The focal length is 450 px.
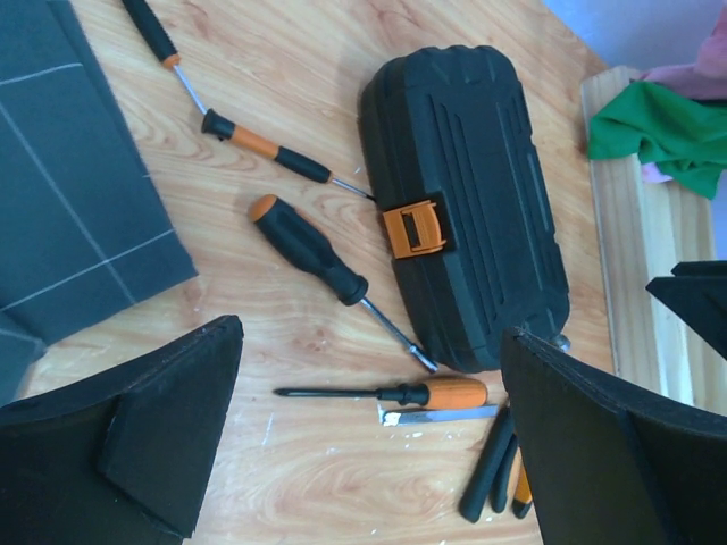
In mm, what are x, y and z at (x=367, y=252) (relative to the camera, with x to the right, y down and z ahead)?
(-2, -19, 347)

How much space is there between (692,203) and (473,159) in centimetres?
52.9

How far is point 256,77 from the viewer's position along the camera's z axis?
30.2 centimetres

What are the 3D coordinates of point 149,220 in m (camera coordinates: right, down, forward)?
(-0.123, -0.031, 0.246)

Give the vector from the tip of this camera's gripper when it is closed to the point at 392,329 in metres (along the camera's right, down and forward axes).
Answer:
(0.018, 0.023, 0.198)

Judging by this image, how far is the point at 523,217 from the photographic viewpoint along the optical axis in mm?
360

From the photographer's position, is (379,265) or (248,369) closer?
(248,369)

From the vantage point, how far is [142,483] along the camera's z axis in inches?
3.42

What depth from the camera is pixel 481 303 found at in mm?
326

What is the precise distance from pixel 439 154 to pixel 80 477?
28.5 cm

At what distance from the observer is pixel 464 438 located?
39.5cm

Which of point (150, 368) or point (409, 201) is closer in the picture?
point (150, 368)

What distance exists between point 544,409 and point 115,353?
227mm

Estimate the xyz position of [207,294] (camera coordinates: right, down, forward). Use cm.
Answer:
(-10.1, 1.1, 27.4)

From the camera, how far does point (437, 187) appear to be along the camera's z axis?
30.8cm

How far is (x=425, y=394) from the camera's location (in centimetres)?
34.6

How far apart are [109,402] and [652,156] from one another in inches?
23.48

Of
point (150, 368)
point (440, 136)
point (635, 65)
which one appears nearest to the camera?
point (150, 368)

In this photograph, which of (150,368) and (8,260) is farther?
(8,260)

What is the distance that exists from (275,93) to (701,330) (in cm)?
34.0

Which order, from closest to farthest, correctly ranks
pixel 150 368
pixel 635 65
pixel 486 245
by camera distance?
1. pixel 150 368
2. pixel 486 245
3. pixel 635 65

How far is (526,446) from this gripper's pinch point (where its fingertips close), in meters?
0.059

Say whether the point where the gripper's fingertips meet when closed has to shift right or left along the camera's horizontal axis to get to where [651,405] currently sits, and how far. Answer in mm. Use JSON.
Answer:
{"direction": "right", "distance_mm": 52}

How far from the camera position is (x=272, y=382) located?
29.4 cm

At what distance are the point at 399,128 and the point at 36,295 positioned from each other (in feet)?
0.774

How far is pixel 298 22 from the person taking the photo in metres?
0.324

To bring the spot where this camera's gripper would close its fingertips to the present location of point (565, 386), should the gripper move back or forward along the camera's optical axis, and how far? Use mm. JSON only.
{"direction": "back", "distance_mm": 52}
